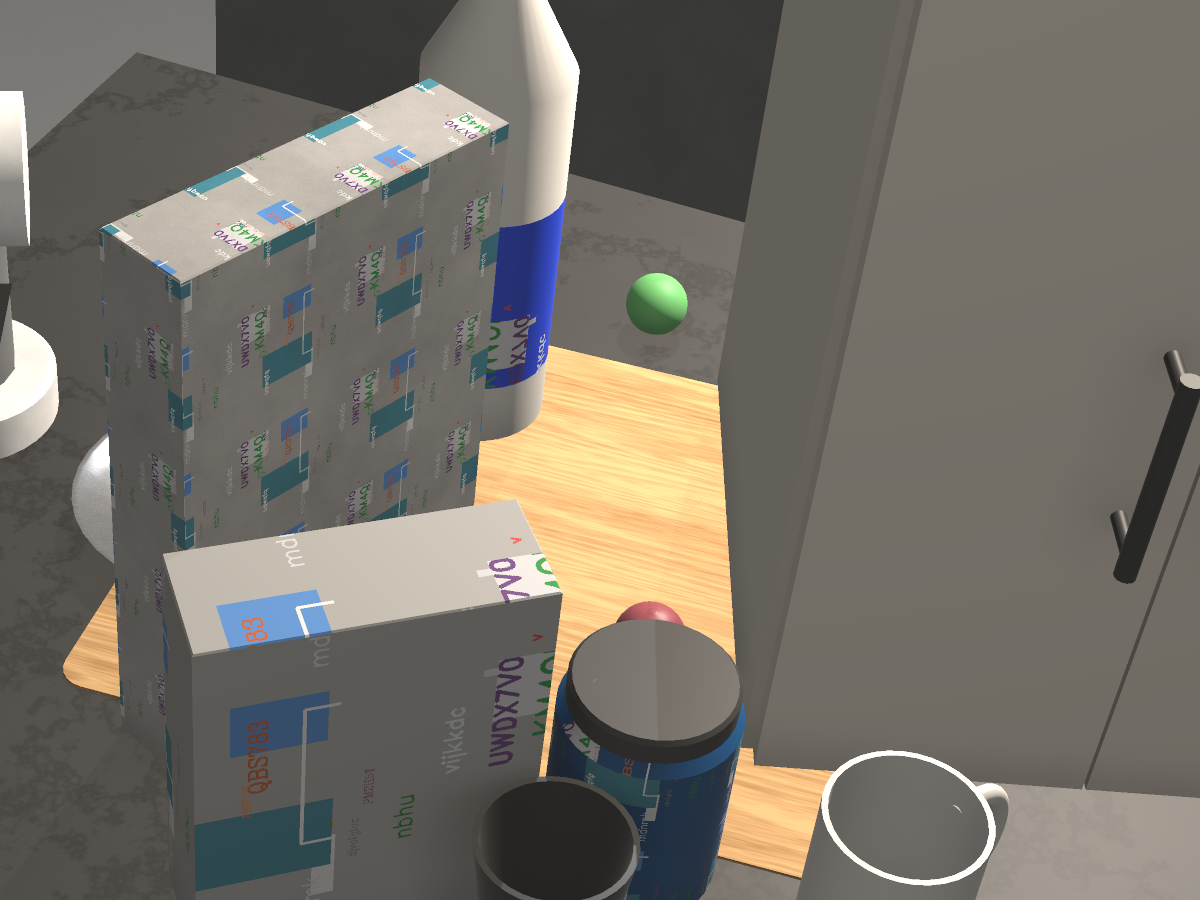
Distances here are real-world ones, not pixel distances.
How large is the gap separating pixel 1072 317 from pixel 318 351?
0.337m

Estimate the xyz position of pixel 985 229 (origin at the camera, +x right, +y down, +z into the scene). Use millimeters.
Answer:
(163, -93, 939)

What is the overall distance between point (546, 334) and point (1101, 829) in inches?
16.91

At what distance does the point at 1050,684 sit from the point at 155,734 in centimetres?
44.8

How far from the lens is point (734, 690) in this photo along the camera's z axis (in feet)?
3.331

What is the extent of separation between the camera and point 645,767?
99.5 centimetres

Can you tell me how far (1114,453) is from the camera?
101.7cm

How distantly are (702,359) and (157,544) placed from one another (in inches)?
19.59

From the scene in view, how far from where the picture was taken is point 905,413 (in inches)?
39.45

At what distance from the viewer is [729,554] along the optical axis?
1.277 m

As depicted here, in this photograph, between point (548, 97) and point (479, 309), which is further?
point (548, 97)

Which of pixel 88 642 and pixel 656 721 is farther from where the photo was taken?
pixel 88 642

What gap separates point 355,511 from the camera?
1.097m

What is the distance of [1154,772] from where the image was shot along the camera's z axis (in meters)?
1.154

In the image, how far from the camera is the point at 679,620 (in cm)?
118.4

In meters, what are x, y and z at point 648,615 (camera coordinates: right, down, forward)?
(0.026, 0.088, 1.176)

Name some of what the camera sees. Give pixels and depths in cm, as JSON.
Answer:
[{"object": "box", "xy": [297, 348], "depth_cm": 99.4}]
